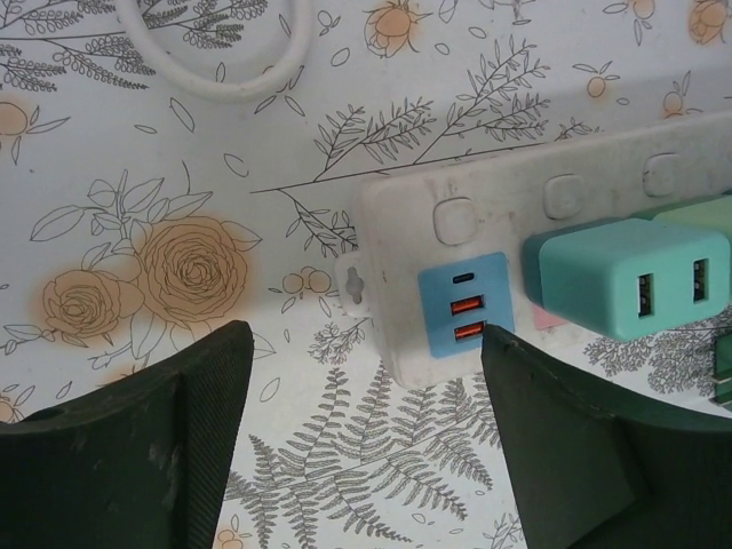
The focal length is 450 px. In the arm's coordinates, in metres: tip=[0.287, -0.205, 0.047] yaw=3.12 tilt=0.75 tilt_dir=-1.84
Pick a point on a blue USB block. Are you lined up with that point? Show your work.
Blue USB block: at (466, 294)
Going straight down, the gripper lands at: (348, 311)
Offset right in the picture ≈ 0.039 m
Offset up in the picture ≈ 0.010 m
Picture right, in the arm's axes = (cos(yaw), sin(yaw)) = (cos(3.12), sin(3.12)) = (-1.000, 0.022)
Picture up, in the arm's axes = (-sin(yaw), cos(yaw)) = (-0.022, -1.000)
Move = offset right · picture right + offset up · picture up = 0.039 · (-1.000, 0.022) + 0.010 · (-0.022, -1.000) = (-0.039, -0.009) m
Goal = tip + move = (0.287, -0.205) + (-0.039, -0.009) = (0.248, -0.214) m
Length of the move = √((-0.039)² + (-0.009)²) = 0.040 m
Lined up (within 0.02 m)? 0.040 ≥ 0.02, so no
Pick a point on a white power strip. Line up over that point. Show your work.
White power strip: at (524, 193)
Going straight down, the gripper lands at: (348, 311)
Offset right in the picture ≈ 0.059 m
Offset up in the picture ≈ 0.045 m
Picture right, in the arm's axes = (cos(yaw), sin(yaw)) = (cos(3.12), sin(3.12)) = (-1.000, 0.022)
Picture up, in the arm's axes = (-sin(yaw), cos(yaw)) = (-0.022, -1.000)
Move = offset right · picture right + offset up · picture up = 0.059 · (-1.000, 0.022) + 0.045 · (-0.022, -1.000) = (-0.060, -0.044) m
Goal = tip + move = (0.287, -0.205) + (-0.060, -0.044) = (0.227, -0.249) m
Length of the move = √((-0.060)² + (-0.044)²) = 0.074 m
Lined up already (within 0.02 m)? 0.074 ≥ 0.02, so no
